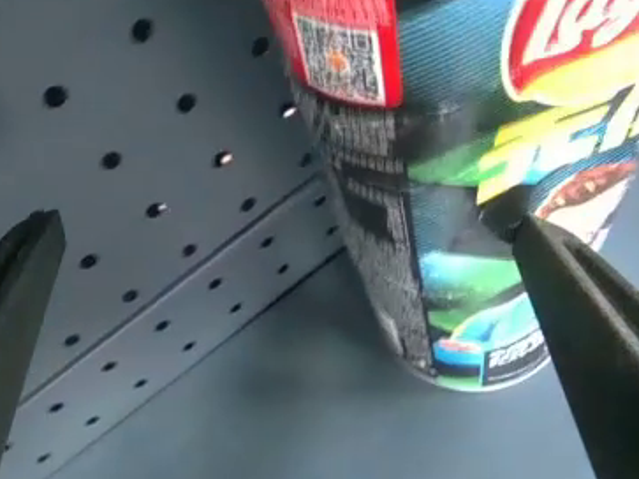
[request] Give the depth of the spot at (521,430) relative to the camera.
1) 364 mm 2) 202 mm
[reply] 2)
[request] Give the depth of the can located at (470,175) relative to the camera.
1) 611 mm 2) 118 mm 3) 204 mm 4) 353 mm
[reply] 2)
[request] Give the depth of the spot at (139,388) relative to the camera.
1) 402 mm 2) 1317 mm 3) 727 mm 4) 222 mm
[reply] 4)
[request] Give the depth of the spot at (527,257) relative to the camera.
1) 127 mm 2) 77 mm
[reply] 1)
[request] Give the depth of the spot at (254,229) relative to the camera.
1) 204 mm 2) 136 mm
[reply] 1)
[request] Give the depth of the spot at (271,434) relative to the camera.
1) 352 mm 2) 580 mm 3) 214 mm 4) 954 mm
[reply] 3)
